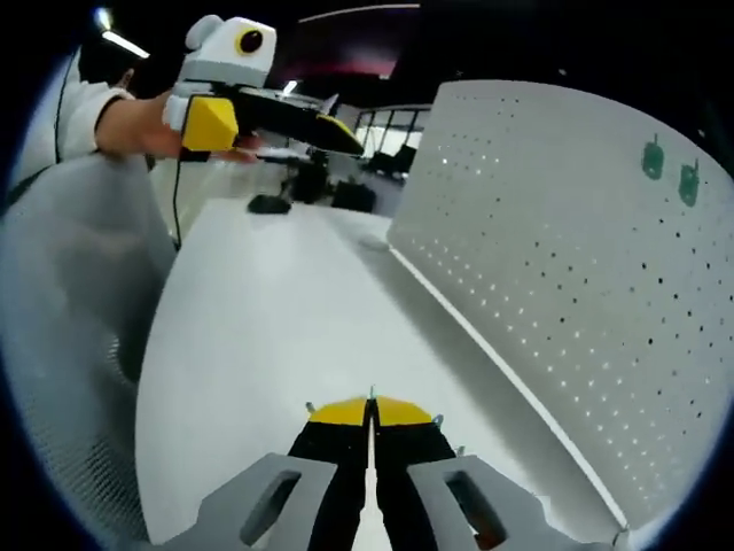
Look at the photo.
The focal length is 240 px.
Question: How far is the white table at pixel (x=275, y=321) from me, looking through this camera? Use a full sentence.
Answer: The white table at pixel (x=275, y=321) is at a depth of 0.232 m.

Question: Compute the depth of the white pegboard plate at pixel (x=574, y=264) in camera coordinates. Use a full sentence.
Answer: Along the camera's viewing axis, the white pegboard plate at pixel (x=574, y=264) is 0.192 m out.

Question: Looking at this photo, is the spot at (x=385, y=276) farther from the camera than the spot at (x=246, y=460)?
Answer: Yes

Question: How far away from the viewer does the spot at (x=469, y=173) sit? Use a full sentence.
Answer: Along the camera's viewing axis, the spot at (x=469, y=173) is 0.316 m out.

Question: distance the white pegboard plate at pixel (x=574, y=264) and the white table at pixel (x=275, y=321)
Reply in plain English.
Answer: Straight-line distance, the white pegboard plate at pixel (x=574, y=264) to the white table at pixel (x=275, y=321): 0.321 m.

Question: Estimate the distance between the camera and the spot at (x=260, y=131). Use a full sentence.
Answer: Seen from the camera, the spot at (x=260, y=131) lies at a depth of 0.162 m.

